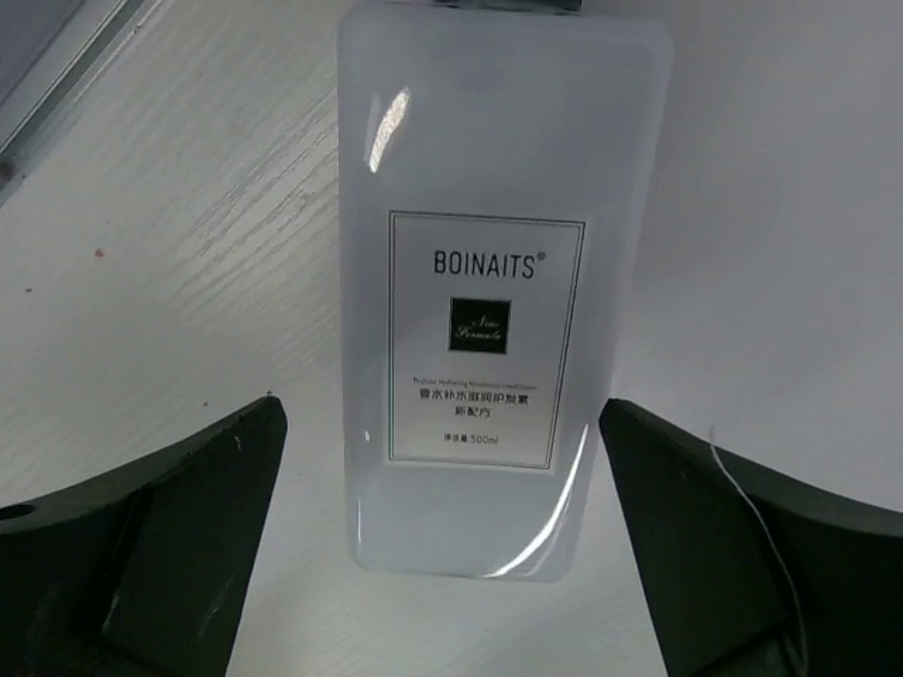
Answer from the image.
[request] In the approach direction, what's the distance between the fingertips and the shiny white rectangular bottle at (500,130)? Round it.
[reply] 0.03 m
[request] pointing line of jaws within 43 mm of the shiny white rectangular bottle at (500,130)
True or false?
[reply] false
